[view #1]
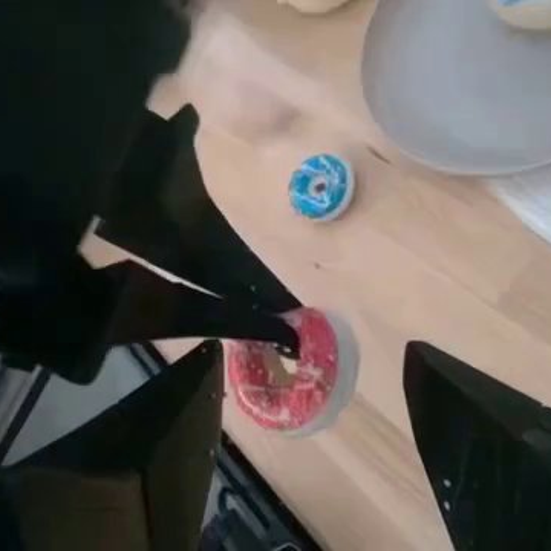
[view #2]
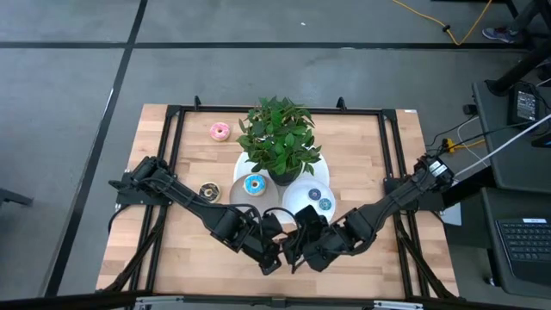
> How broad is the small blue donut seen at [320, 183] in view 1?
Somewhere near 4.7 centimeters.
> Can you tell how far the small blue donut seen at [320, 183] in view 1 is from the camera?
About 35.4 centimeters.
